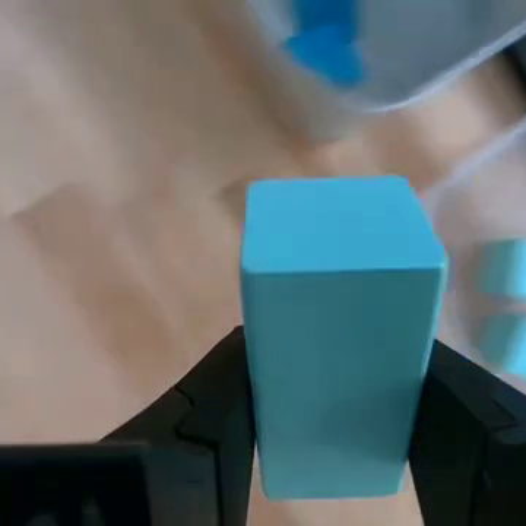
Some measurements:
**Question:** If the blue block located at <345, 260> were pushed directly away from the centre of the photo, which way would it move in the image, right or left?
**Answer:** right

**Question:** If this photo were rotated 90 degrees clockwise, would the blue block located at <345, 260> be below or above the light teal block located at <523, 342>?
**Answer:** above

